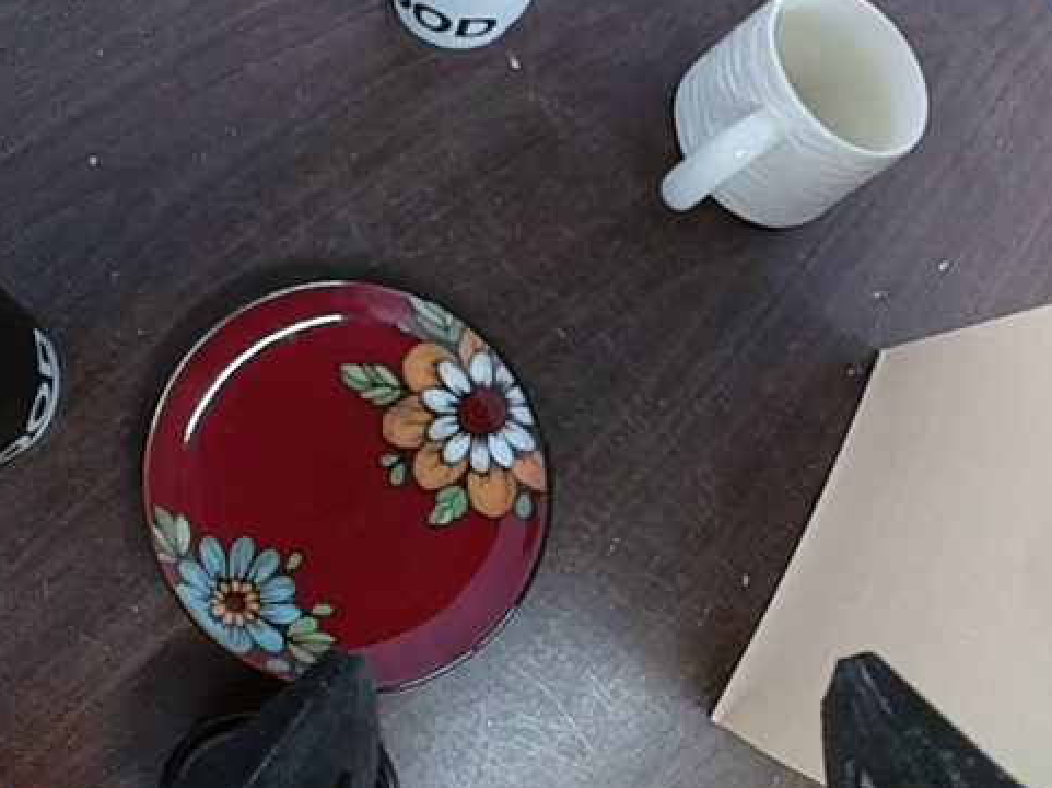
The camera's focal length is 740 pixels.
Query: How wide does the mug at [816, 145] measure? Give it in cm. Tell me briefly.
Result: Somewhere near 9.2cm.
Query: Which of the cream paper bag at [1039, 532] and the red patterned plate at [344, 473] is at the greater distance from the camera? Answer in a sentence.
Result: I'd go with the red patterned plate.
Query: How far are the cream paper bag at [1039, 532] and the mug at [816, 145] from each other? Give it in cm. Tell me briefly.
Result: Around 17.5cm, point to point.
